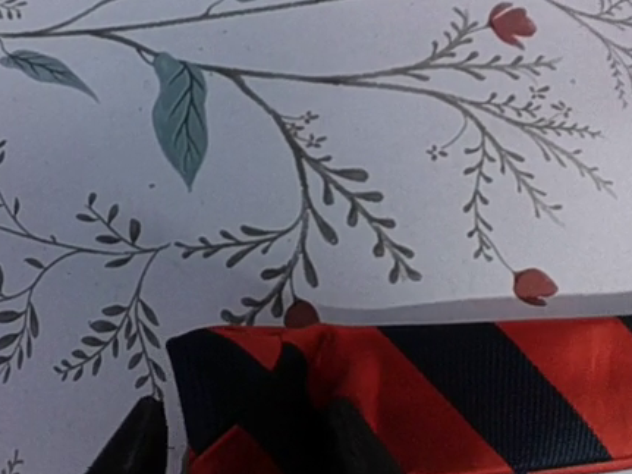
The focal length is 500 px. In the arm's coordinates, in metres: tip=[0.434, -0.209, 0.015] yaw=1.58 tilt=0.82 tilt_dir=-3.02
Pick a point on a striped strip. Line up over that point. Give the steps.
Striped strip: at (474, 364)
Going straight down, the gripper lands at: (245, 419)
Gap right in the image ≈ 0.049 m
Gap up in the image ≈ 0.009 m
Image right, in the arm's axes = (cos(yaw), sin(yaw)) = (cos(1.58), sin(1.58)) = (-0.009, 1.000)
Image up, in the arm's axes = (-sin(yaw), cos(yaw)) = (-1.000, -0.009)
Move = gap right × image right + gap up × image up = 0.049 × (-0.009, 1.000) + 0.009 × (-1.000, -0.009) = (-0.009, 0.049) m
New position = tip + move = (0.434, -0.209) + (-0.009, 0.049) = (0.425, -0.160) m
Distance to move = √((-0.009)² + 0.049²) = 0.050 m
Lined up before moving (within 0.02 m)? 0.050 ≥ 0.02, so no
